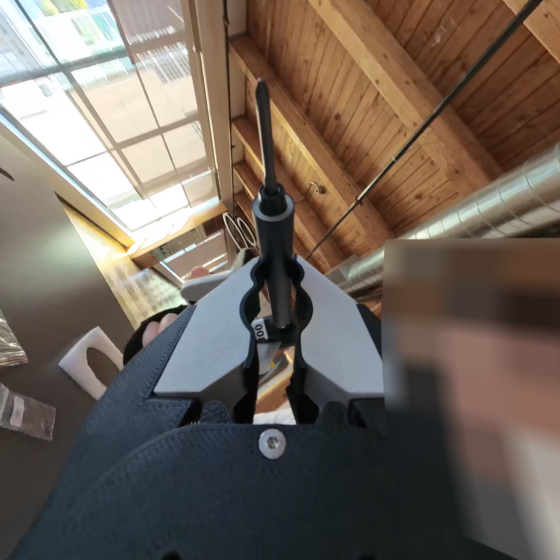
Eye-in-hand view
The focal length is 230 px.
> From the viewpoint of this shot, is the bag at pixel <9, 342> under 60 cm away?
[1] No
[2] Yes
2
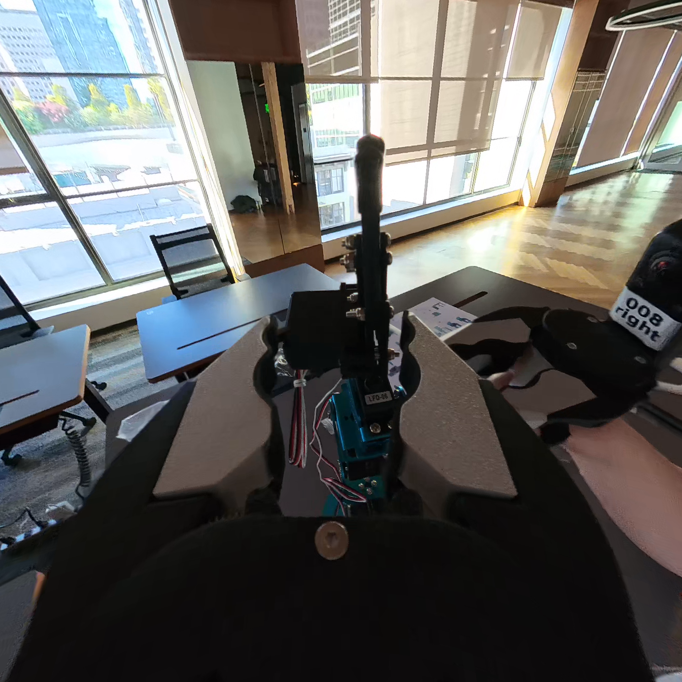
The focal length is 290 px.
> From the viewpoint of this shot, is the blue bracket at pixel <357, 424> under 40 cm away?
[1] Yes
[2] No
1
